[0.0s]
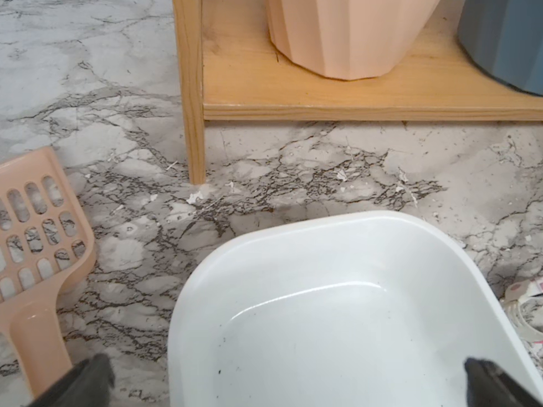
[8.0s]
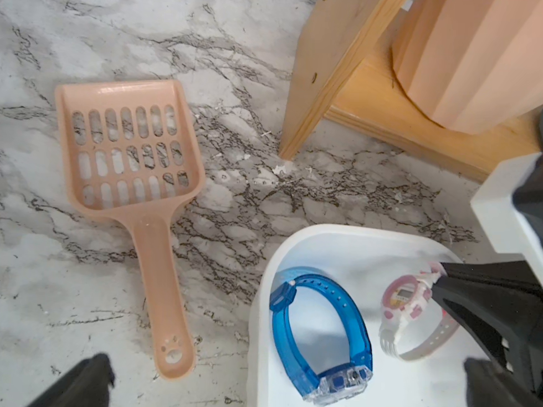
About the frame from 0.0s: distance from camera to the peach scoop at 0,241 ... 0.250 metres.
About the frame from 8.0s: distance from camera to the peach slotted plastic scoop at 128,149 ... 0.281 metres.
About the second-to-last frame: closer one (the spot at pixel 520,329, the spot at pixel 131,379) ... The spot at pixel 131,379.
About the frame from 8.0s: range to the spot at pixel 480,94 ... 0.242 metres.
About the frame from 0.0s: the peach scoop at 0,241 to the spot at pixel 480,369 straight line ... 0.276 metres.
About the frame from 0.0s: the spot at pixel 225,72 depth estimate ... 0.244 metres.
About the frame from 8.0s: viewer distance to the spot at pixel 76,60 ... 0.295 metres.
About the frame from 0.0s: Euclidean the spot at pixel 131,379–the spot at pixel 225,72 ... 0.181 metres.
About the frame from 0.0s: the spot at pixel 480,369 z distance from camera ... 0.086 metres.
